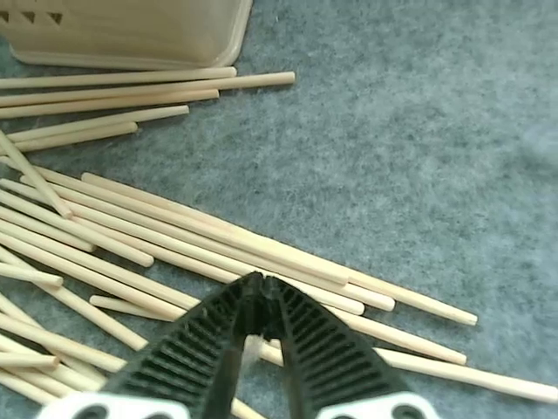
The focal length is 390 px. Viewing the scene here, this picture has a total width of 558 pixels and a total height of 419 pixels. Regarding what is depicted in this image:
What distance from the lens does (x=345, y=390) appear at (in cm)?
8.1

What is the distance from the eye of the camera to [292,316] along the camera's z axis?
0.105m

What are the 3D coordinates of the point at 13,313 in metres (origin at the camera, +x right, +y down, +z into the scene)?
(-0.126, 0.048, 0.180)

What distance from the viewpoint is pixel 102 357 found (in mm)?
162

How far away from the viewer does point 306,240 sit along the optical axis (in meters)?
0.177

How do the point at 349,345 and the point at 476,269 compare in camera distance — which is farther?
the point at 476,269

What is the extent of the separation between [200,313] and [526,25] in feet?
0.691

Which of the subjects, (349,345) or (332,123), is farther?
(332,123)

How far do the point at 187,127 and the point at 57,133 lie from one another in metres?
0.069

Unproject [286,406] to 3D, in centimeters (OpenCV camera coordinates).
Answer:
(-0.1, 7.8, 15.7)

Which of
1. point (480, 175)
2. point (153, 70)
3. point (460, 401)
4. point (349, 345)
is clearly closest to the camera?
point (349, 345)

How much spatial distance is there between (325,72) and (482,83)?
7.7cm

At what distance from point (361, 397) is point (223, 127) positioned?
155 millimetres

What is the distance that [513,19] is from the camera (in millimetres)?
201

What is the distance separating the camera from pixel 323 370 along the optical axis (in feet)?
0.282

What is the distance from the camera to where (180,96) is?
20.7 centimetres

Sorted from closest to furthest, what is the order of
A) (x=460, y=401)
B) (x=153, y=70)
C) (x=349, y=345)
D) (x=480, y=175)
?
(x=349, y=345) → (x=460, y=401) → (x=480, y=175) → (x=153, y=70)

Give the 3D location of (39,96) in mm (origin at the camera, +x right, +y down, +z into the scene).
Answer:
(-137, -62, 217)

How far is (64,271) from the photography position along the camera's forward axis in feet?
0.593

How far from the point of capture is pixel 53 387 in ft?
0.534

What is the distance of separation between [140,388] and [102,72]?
20.0 cm

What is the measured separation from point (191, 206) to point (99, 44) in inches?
4.10

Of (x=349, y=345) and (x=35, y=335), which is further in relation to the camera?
(x=35, y=335)
